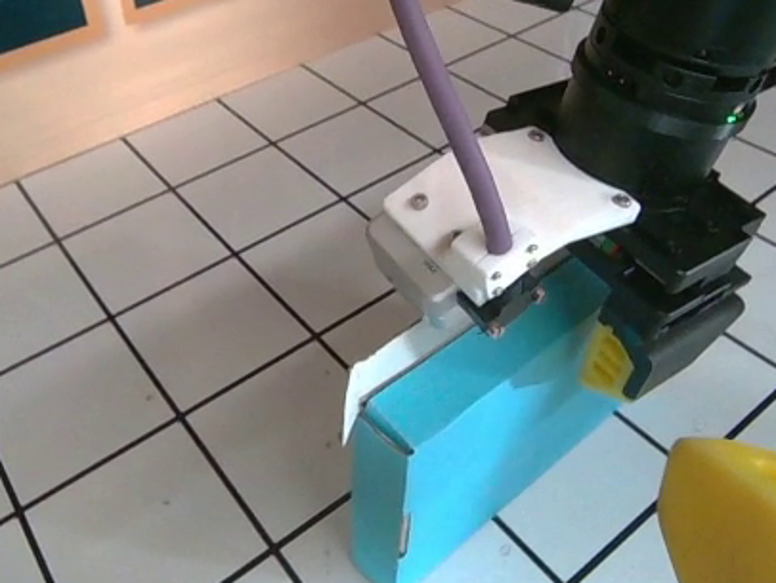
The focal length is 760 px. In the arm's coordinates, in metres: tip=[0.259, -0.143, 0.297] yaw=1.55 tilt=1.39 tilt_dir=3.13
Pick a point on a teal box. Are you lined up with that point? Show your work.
Teal box: at (463, 432)
Spot straight below the gripper: below the image
Error right in the image: about 0.052 m
Error up in the image: about 0.128 m
Image right, in the arm's axes = (cos(yaw), sin(yaw)) = (cos(1.55), sin(1.55)) = (0.021, 1.000)
Image up, in the arm's axes = (-sin(yaw), cos(yaw)) = (-1.000, 0.021)
Move = error right * image right + error up * image up = 0.052 * (0.021, 1.000) + 0.128 * (-1.000, 0.021) = (-0.127, 0.055) m
Goal = tip + move = (0.259, -0.143) + (-0.127, 0.055) = (0.132, -0.088) m
Length of the move = sqrt((-0.127)^2 + 0.055^2) = 0.138 m
Lined up (within 0.02 m)? 0.138 >= 0.02, so no
